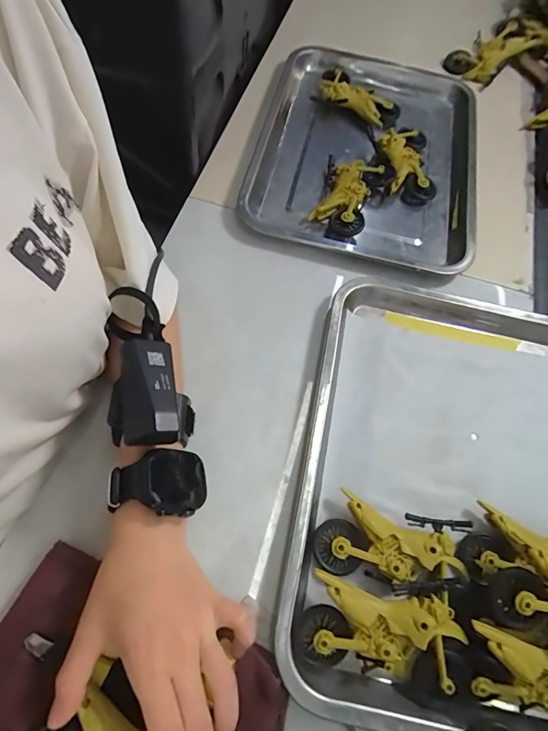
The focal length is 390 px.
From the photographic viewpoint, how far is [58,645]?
254 mm

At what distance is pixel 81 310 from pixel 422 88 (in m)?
0.566

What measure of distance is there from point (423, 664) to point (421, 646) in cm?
3.5

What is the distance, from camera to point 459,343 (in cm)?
38.5

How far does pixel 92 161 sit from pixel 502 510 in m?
0.382

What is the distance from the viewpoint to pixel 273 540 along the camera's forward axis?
1.032 ft

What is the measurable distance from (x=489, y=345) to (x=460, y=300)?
2.19 inches

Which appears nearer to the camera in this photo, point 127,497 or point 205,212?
point 127,497

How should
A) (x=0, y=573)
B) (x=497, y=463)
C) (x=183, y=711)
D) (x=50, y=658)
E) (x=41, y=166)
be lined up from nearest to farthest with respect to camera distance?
(x=41, y=166)
(x=183, y=711)
(x=50, y=658)
(x=0, y=573)
(x=497, y=463)

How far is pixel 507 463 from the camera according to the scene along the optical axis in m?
0.333

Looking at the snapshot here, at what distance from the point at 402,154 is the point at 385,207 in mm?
68

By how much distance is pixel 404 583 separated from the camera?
0.278 metres

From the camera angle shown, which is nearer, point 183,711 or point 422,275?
point 183,711

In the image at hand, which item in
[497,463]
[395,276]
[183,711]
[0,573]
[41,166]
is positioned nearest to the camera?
[41,166]

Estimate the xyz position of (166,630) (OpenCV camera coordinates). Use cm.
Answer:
(-6.6, 16.1, 23.6)

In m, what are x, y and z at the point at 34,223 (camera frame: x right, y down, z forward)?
(-0.118, -0.070, 0.192)

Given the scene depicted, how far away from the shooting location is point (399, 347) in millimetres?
377

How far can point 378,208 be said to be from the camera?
466 millimetres

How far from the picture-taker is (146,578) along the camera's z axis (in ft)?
0.800

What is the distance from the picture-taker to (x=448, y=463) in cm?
33.4

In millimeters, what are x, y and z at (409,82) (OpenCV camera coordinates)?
(190, -396, 546)

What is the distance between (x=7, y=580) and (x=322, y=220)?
1.417 ft

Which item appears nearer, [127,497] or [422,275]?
[127,497]
